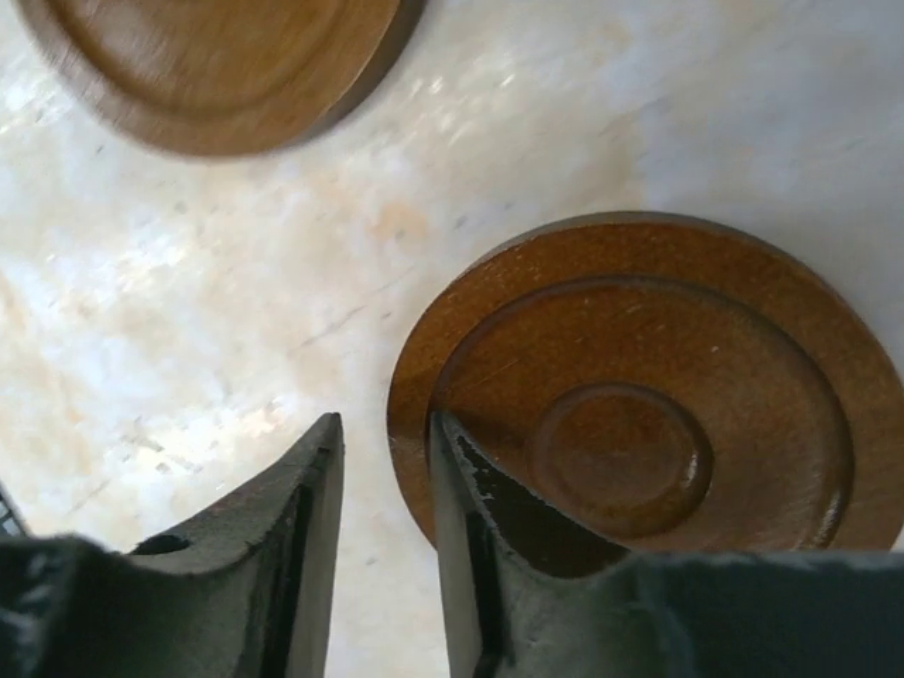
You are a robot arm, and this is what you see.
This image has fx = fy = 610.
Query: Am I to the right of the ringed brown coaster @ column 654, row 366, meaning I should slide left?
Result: No.
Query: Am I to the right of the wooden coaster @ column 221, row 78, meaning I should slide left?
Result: Yes.
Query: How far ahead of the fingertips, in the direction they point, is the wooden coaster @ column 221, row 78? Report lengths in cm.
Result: Roughly 5.5 centimetres ahead of the tips.
